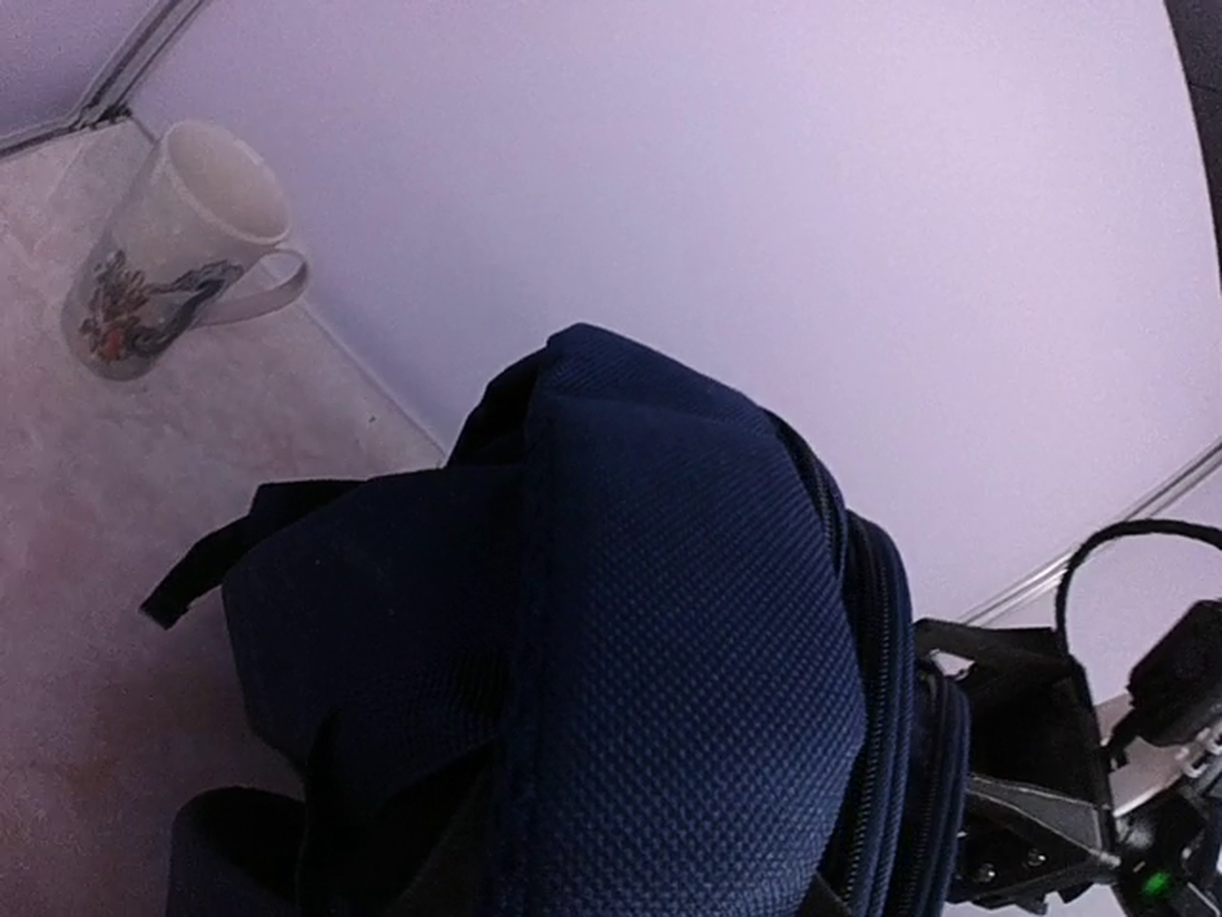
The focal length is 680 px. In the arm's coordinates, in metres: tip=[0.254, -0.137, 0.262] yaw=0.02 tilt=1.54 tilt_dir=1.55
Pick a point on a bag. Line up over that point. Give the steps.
Bag: pixel (587, 667)
Going straight down, the gripper lands at: (76, 911)
Error right in the picture ≈ -0.037 m, after correcting for the viewing angle (in raw pixels, the point is right of the landing spot)
Error up in the picture ≈ -0.012 m, after correcting for the viewing angle (in raw pixels, the point is above the landing spot)
Picture right, in the arm's axes = (cos(yaw), sin(yaw)) = (cos(0.02), sin(0.02)) = (1.000, 0.020)
Picture up, in the arm's axes = (-sin(yaw), cos(yaw)) = (-0.020, 1.000)
Move = error right · picture right + error up · picture up = -0.037 · (1.000, 0.020) + (-0.012) · (-0.020, 1.000) = (-0.037, -0.013) m
Target = tip + move = (0.254, -0.137) + (-0.037, -0.013) = (0.217, -0.150) m
Length of the move = √((-0.037)² + (-0.013)²) = 0.039 m
Lined up already (within 0.02 m)? 0.039 ≥ 0.02, so no
